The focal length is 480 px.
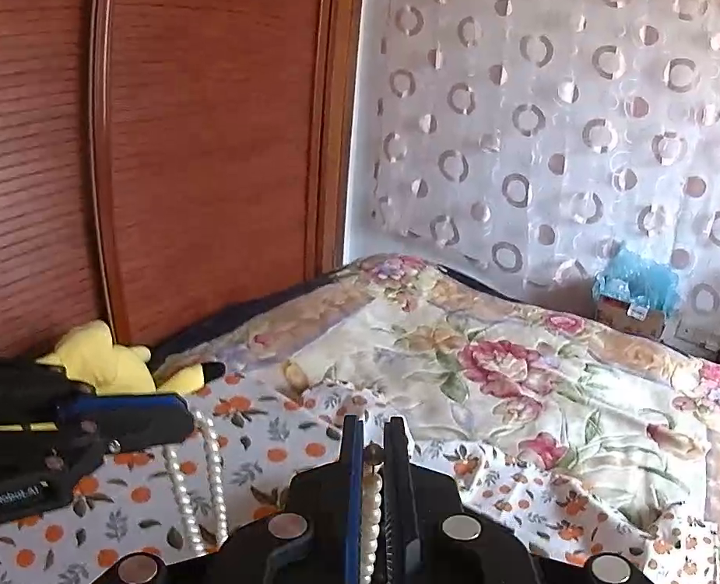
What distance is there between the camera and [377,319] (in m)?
1.32

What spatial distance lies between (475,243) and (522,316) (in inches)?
33.99

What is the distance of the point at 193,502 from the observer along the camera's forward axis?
40.4cm

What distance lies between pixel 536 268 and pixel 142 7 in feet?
6.10

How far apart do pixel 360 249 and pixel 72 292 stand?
1798 millimetres

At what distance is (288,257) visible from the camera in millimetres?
1451

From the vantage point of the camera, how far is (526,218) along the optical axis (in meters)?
2.04

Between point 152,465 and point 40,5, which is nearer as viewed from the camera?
point 152,465

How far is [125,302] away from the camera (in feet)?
3.23

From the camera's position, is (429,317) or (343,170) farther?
(343,170)

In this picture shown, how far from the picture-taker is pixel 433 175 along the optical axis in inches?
87.45

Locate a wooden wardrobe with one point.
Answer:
(25,62)

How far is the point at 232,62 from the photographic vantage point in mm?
1040

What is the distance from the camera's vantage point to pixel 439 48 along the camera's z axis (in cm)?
198.9

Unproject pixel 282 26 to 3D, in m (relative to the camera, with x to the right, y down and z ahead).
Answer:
(-0.209, -0.706, 1.122)

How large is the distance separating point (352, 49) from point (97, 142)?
1.66 m

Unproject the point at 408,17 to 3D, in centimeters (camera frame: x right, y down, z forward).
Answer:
(21.9, -130.8, 200.7)

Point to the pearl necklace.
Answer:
[371, 529]

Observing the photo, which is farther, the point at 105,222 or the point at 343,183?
the point at 343,183
